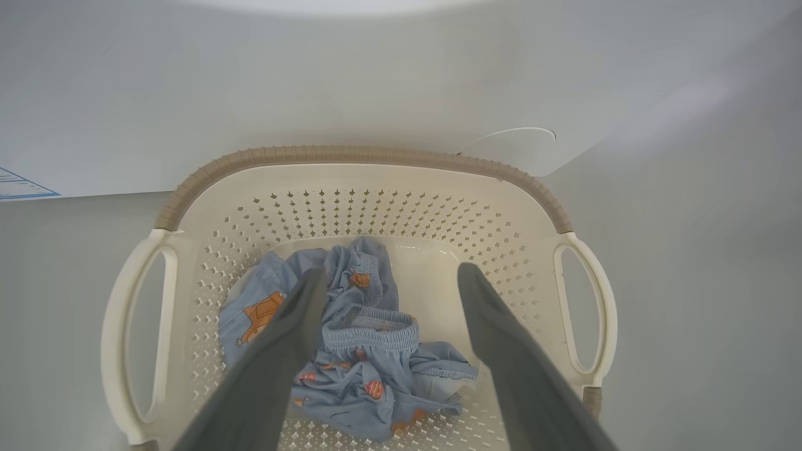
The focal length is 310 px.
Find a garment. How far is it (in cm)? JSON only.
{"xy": [380, 379], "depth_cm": 26.0}
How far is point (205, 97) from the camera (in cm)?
17.9
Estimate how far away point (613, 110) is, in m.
0.256
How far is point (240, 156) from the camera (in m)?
0.213
